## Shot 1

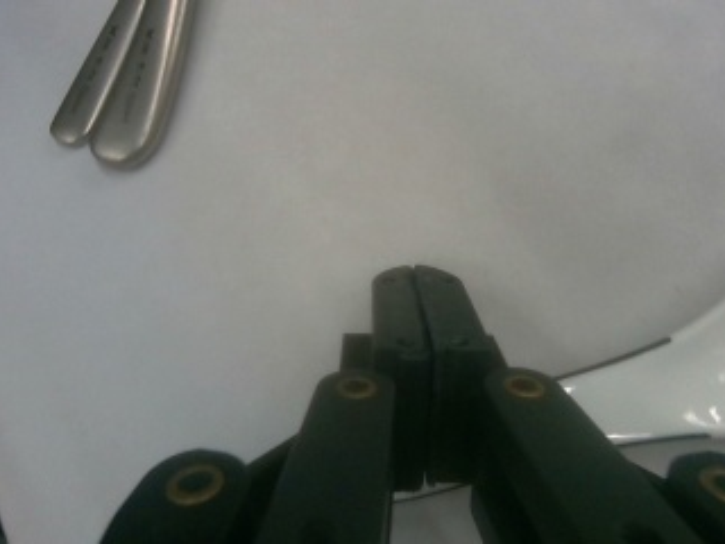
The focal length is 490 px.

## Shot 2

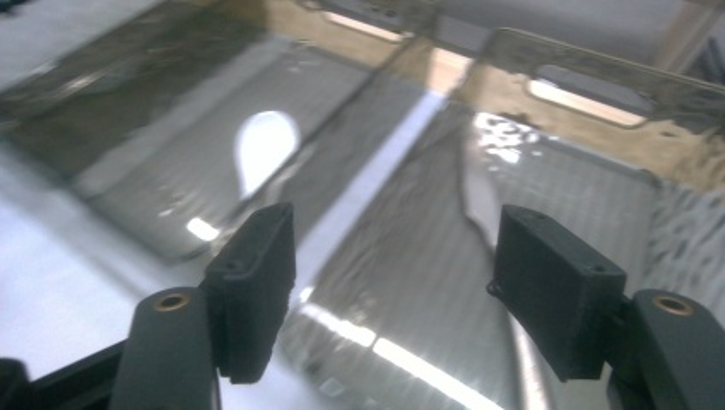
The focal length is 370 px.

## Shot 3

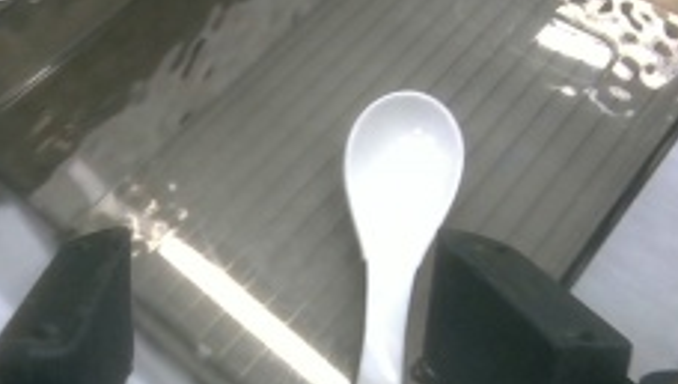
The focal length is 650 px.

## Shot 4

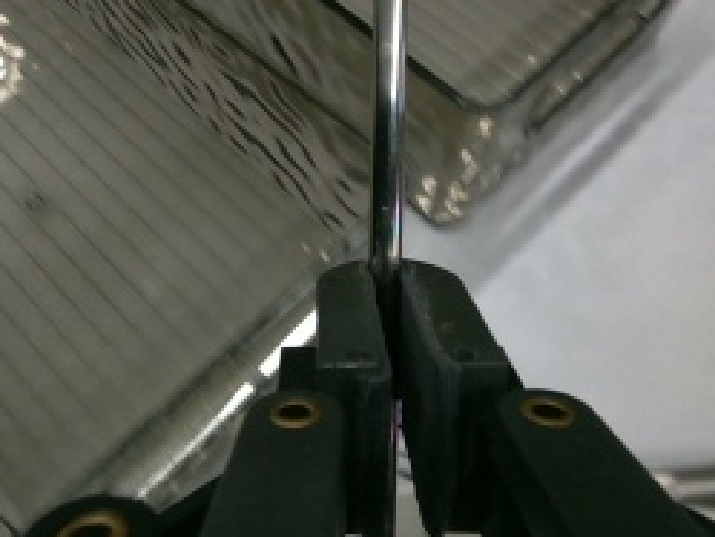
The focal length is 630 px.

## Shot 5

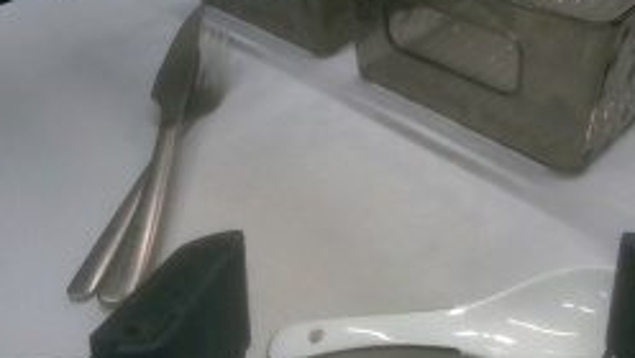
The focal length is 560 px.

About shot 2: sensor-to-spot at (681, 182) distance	24.9 cm
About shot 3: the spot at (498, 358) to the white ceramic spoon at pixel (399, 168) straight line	16.4 cm
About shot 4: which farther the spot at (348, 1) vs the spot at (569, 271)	The spot at (348, 1)
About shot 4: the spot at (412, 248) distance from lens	24.5 cm
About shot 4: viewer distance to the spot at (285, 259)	24.2 cm
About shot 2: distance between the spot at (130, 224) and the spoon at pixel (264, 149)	10.5 cm
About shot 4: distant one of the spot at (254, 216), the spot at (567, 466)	The spot at (254, 216)
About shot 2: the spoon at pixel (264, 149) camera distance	27.1 cm
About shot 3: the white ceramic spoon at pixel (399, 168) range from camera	24.5 cm
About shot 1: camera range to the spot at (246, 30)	14.5 cm
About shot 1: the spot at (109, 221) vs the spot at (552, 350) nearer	The spot at (552, 350)
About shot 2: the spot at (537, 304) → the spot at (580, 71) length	24.2 cm
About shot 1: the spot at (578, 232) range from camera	11.5 cm
